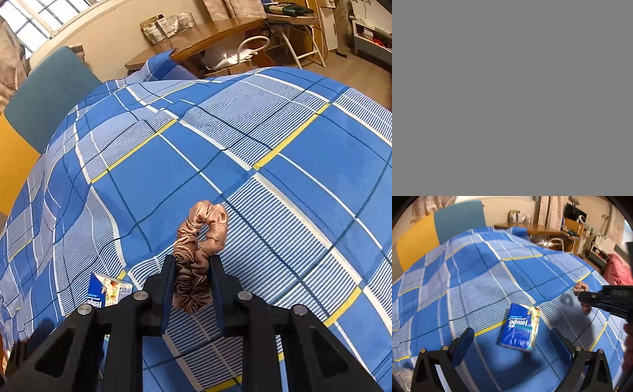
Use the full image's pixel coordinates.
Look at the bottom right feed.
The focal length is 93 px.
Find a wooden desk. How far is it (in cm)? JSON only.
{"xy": [535, 228], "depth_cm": 59.7}
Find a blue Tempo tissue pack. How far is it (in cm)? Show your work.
Location: (520, 328)
Opposite edges: (504, 324), (538, 330)
Span in pixels = √((538 - 504)² + (330 - 324)²) = 35 px
Real span ≈ 5.4 cm
Depth = focal length · real span / span in pixels = 93 · 5.4 / 35 = 14.3 cm
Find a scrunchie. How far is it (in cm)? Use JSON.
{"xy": [580, 288], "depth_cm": 15.5}
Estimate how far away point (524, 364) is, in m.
0.125
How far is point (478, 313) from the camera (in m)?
0.177
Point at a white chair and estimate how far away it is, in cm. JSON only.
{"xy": [562, 246], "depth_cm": 111.3}
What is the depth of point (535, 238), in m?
0.685
